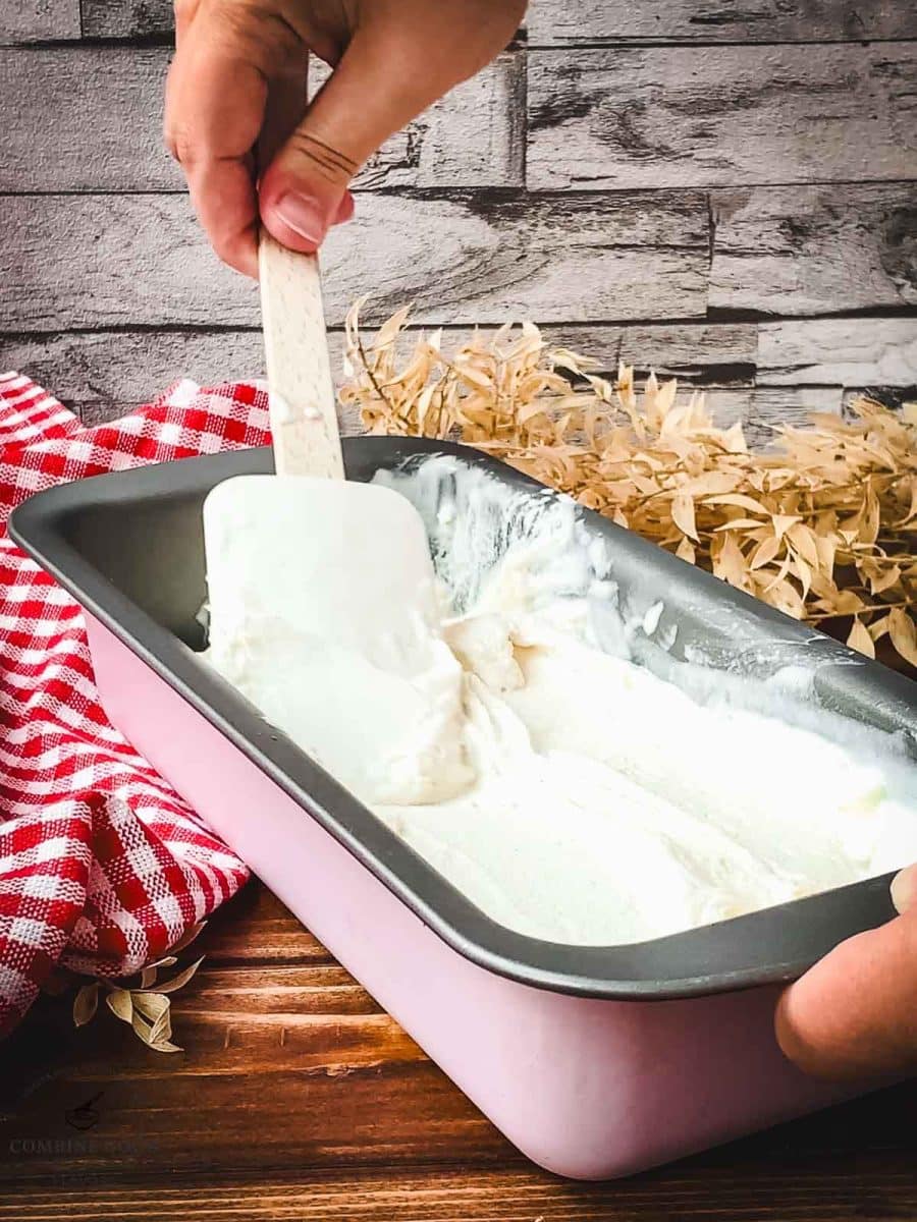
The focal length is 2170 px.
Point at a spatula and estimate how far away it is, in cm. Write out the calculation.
Location: (331, 581)
Endpoints: (263, 239), (390, 796)
Size in the image = sqrt((390 - 263)**2 + (796 - 239)**2) = 571 px
True size ~ 15.6 cm
Distance = focal length * true size / size in the image = 2170 * 15.6 / 571 = 59.3 cm
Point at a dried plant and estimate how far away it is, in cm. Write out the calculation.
Location: (135, 996)
Endpoints: (45, 991), (200, 965)
Size in the image = sqrt((200 - 45)**2 + (991 - 965)**2) = 157 px
True size ~ 3.8 cm
Distance = focal length * true size / size in the image = 2170 * 3.8 / 157 = 52.5 cm
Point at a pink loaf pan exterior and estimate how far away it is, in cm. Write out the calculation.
Location: (466, 1006)
Endpoints: (87, 627), (722, 1141)
Size in the image = sqrt((722 - 87)**2 + (1141 - 627)**2) = 817 px
True size ~ 17.6 cm
Distance = focal length * true size / size in the image = 2170 * 17.6 / 817 = 46.7 cm
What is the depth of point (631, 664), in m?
0.615
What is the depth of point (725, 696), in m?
0.582
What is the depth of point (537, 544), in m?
0.649
